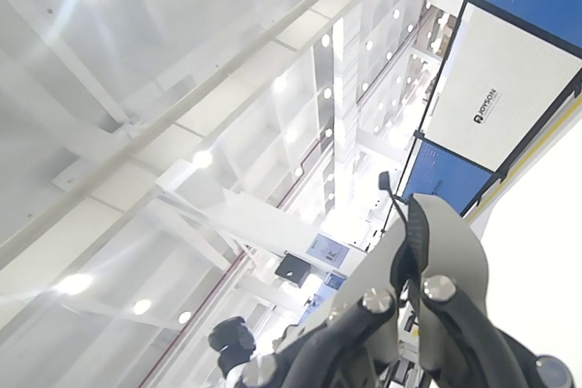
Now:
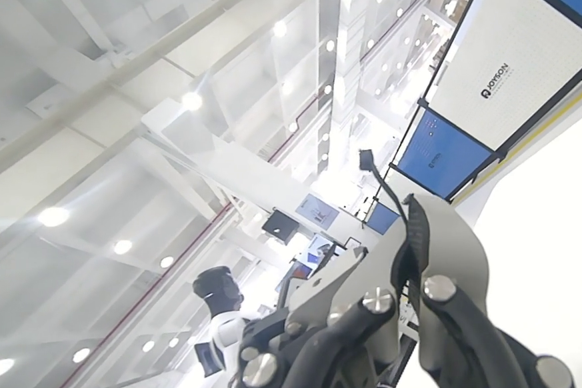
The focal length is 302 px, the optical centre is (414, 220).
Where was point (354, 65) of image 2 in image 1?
[351, 108]
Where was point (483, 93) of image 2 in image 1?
[476, 119]
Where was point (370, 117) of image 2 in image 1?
[371, 154]
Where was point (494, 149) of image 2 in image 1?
[494, 170]
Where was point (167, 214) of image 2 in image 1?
[183, 269]
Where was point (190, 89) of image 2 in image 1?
[200, 149]
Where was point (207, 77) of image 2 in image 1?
[215, 135]
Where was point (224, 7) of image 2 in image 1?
[227, 71]
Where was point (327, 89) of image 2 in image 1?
[328, 133]
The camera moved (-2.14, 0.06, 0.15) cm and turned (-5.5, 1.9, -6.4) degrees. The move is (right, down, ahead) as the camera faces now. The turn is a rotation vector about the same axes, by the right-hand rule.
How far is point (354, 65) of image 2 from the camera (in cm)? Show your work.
Same point in image 1: (351, 108)
Lens distortion: small
Without the rotation = (351, 108) rotated by (5.5, -1.9, 6.4) degrees = (353, 65)
Shift in x = 353 - 354 = -1 px, too small to triangulate
Estimated depth ≈ 795.9 cm
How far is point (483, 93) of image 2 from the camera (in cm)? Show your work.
Same point in image 1: (476, 119)
Lens distortion: small
Without the rotation = (476, 119) rotated by (5.5, -1.9, 6.4) degrees = (481, 94)
Shift in x = 481 - 483 = -2 px, too small to triangulate
Estimated depth ≈ 252.6 cm
